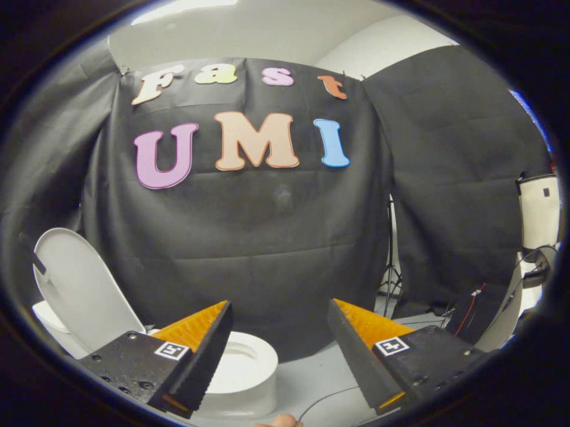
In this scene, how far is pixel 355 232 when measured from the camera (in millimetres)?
803

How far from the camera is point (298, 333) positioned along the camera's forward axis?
0.687m

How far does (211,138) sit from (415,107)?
1.244m

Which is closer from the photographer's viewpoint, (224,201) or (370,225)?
(224,201)

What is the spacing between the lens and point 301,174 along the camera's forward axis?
0.767 meters

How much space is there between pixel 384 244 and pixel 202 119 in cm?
114.1

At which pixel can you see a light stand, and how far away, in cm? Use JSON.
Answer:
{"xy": [390, 261], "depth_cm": 95.8}

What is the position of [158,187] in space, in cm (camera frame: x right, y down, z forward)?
(-47.1, -11.4, 59.3)

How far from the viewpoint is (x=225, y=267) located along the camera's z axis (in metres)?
0.638

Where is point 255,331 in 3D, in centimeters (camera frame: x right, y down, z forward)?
(-12.3, 55.2, 63.3)

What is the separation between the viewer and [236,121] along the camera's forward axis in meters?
0.702

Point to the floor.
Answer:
[313, 379]

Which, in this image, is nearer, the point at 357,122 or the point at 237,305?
the point at 237,305

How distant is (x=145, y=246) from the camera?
55.7 cm

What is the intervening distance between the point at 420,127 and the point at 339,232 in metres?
0.928

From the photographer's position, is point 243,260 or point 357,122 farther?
point 357,122

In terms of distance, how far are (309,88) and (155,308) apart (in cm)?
144.7

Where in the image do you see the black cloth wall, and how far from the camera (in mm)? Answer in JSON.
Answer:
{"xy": [255, 237], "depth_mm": 682}

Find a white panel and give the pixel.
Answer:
(538, 210)

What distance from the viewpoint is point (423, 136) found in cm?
82.3

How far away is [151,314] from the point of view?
514 mm

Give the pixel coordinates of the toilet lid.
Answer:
[76, 290]
